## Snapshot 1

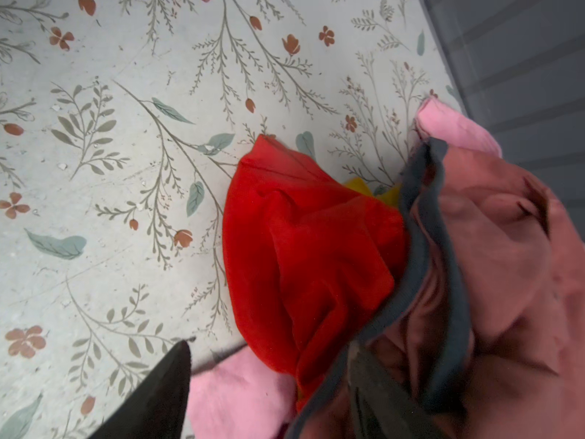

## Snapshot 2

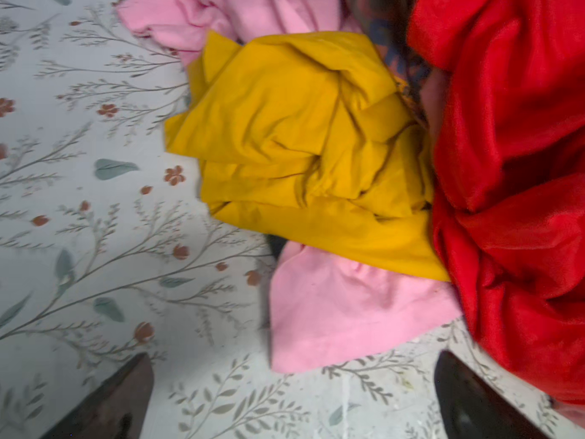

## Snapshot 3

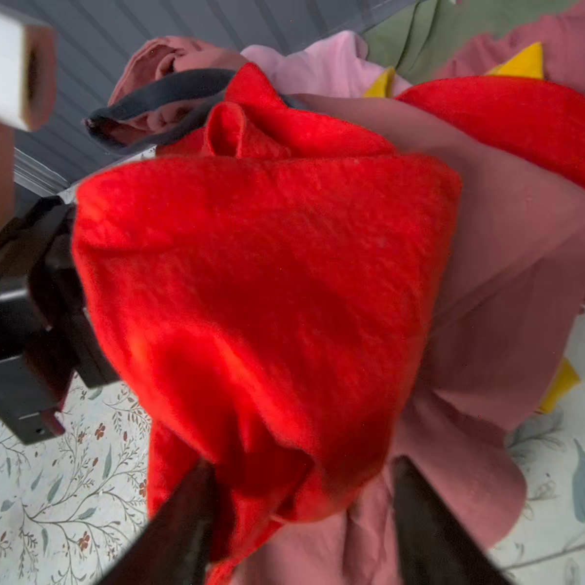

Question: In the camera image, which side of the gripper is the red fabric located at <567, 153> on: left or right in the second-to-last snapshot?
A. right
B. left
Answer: A. right

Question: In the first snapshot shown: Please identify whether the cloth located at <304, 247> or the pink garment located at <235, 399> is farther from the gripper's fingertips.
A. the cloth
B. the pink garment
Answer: B. the pink garment

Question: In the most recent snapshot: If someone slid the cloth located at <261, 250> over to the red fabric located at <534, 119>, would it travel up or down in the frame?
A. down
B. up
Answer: B. up

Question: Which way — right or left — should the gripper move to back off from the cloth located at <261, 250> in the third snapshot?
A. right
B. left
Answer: A. right

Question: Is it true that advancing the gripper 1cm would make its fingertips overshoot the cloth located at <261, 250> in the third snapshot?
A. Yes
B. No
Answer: B. No

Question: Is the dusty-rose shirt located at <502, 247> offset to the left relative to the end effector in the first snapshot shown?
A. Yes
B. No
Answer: B. No

